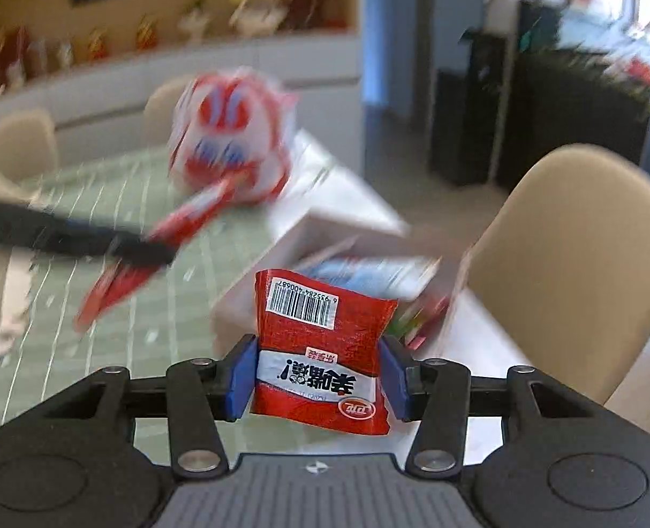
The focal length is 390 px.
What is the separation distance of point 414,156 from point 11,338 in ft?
9.170

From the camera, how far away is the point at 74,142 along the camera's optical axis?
50.84 inches

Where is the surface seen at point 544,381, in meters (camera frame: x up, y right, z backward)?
(-0.028, 0.051, -0.080)

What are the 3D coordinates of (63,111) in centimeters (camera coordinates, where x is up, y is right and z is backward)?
(58.4, -101.3, -122.5)

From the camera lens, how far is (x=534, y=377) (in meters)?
0.083

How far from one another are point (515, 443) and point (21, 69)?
6.157ft

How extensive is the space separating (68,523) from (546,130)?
7.822ft

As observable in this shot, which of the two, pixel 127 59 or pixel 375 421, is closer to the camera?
pixel 375 421

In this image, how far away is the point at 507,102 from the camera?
6.910 ft

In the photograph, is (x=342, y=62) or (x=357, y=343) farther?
(x=342, y=62)

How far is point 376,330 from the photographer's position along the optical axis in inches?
5.23

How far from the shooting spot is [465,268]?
1.294 feet

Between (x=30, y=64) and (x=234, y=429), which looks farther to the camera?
(x=30, y=64)

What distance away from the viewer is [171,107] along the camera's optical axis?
1.074 meters

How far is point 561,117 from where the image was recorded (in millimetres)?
1746

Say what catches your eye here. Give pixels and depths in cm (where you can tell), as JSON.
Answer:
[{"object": "small red pack", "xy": [323, 353], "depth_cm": 12.9}, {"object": "box", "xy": [240, 312]}]

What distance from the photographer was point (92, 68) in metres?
1.181

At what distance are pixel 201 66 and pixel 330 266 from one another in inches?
49.56
